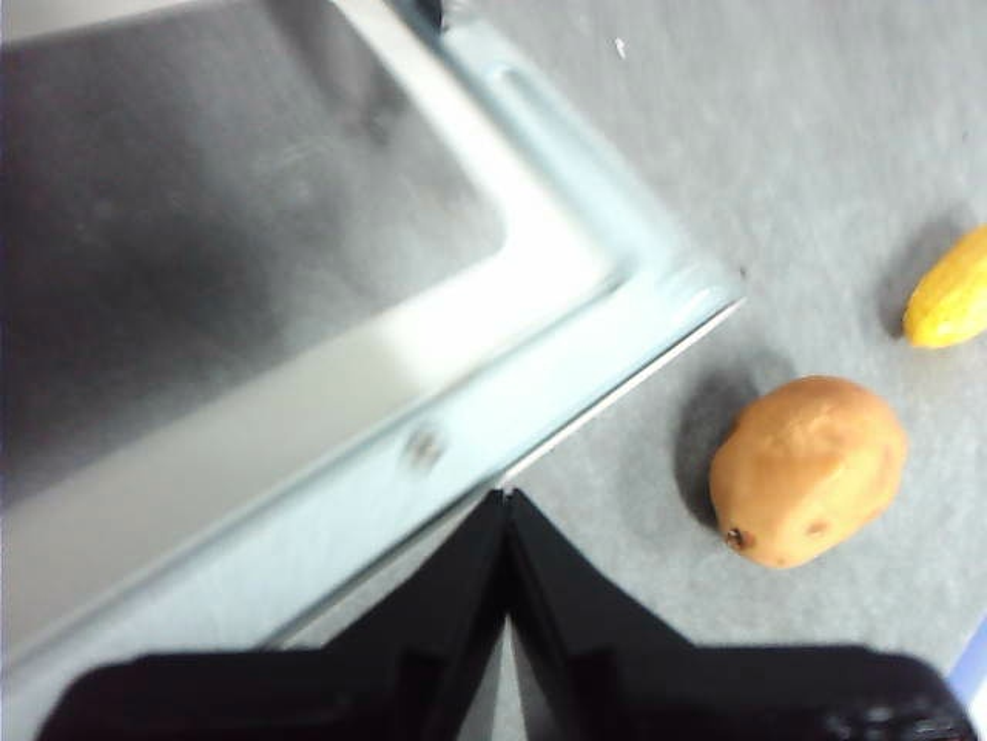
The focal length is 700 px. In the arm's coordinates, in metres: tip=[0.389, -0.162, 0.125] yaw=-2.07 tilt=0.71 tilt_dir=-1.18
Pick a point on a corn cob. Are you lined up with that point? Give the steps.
Corn cob: pixel (949, 292)
Spot straight below the gripper: (338, 521)
Offset right in the image ≈ 0.308 m
Offset up in the image ≈ 0.111 m
Image right, in the arm's axes = (cos(yaw), sin(yaw)) = (cos(-2.07), sin(-2.07)) = (-0.479, -0.878)
Image up, in the arm's axes = (-sin(yaw), cos(yaw)) = (0.878, -0.479)
Move = offset right · image right + offset up · image up = 0.308 · (-0.479, -0.878) + 0.111 · (0.878, -0.479) = (-0.050, -0.324) m
Target = tip + move = (0.389, -0.162) + (-0.050, -0.324) = (0.339, -0.486) m
Length of the move = √((-0.050)² + (-0.324)²) = 0.328 m
Lined up (within 0.02 m)? 0.328 ≥ 0.02, so no
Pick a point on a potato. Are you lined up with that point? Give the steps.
Potato: pixel (810, 471)
Spot straight below the gripper: (338, 521)
Offset right in the image ≈ 0.162 m
Offset up in the image ≈ 0.016 m
Image right, in the arm's axes = (cos(yaw), sin(yaw)) = (cos(-2.07), sin(-2.07)) = (-0.479, -0.878)
Image up, in the arm's axes = (-sin(yaw), cos(yaw)) = (0.878, -0.479)
Move = offset right · image right + offset up · image up = 0.162 · (-0.479, -0.878) + 0.016 · (0.878, -0.479) = (-0.064, -0.150) m
Target = tip + move = (0.389, -0.162) + (-0.064, -0.150) = (0.325, -0.312) m
Length of the move = √((-0.064)² + (-0.150)²) = 0.163 m
Lined up (within 0.02 m)? 0.163 ≥ 0.02, so no
